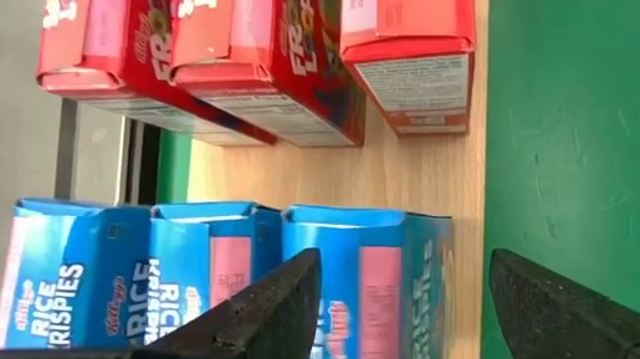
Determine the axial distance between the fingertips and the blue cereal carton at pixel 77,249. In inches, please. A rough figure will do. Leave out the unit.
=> 1
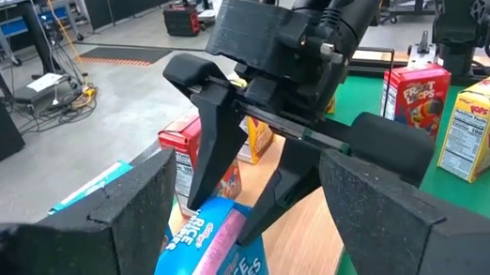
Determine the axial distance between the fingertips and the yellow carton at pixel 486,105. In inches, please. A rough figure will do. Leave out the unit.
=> 9
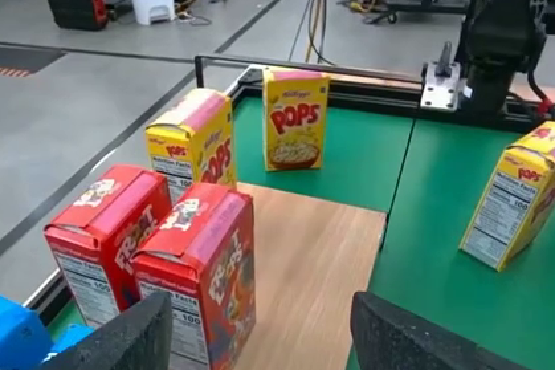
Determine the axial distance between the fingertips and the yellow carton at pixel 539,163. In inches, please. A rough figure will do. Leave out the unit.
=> 10
